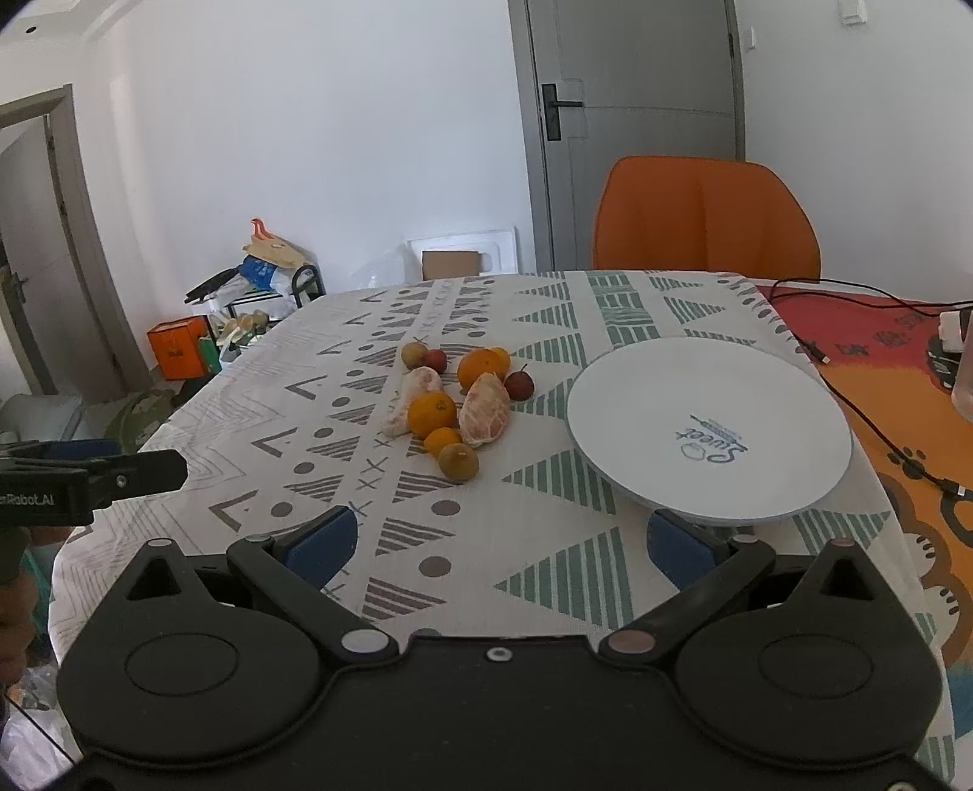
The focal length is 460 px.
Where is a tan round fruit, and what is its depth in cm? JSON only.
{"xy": [457, 460], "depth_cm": 30.5}
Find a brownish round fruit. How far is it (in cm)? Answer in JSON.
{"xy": [413, 353], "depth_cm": 45.0}
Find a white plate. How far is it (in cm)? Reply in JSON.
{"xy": [717, 432], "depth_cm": 31.5}
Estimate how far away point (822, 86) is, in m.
0.77
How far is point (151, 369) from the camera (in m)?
2.27
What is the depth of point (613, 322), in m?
0.49
